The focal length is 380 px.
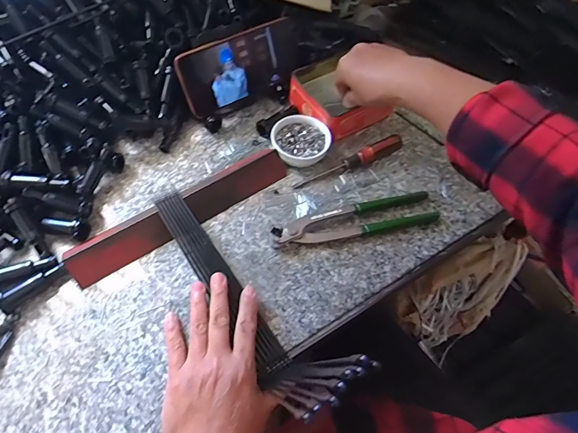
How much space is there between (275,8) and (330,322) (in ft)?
1.45

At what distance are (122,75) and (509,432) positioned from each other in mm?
530

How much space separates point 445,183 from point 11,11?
57.4 centimetres

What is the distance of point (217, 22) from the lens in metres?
0.50

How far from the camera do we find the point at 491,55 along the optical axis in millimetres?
651

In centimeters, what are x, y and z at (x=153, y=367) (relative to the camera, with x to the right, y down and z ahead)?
(-12.6, 14.0, 34.6)

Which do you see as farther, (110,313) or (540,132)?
(110,313)

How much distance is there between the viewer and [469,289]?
0.93 m

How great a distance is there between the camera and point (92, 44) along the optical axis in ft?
1.56

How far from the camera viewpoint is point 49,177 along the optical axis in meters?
0.41

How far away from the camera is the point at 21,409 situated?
32.0cm

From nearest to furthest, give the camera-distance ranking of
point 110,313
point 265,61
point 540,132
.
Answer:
1. point 540,132
2. point 110,313
3. point 265,61

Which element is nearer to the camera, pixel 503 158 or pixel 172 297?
pixel 503 158

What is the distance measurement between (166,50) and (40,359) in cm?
39.8

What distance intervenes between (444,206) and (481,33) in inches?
14.81

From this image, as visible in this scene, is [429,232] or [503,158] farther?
[429,232]

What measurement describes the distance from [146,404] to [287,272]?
0.594ft

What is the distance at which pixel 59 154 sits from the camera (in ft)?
1.39

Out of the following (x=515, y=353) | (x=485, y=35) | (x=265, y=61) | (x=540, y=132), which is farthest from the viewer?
(x=515, y=353)

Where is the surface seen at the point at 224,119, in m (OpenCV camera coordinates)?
(-0.090, -0.135, 0.519)

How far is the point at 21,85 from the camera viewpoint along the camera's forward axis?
1.447ft

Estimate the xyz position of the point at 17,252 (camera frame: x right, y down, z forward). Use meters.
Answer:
(-0.291, 0.039, 0.394)

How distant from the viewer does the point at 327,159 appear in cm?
49.5
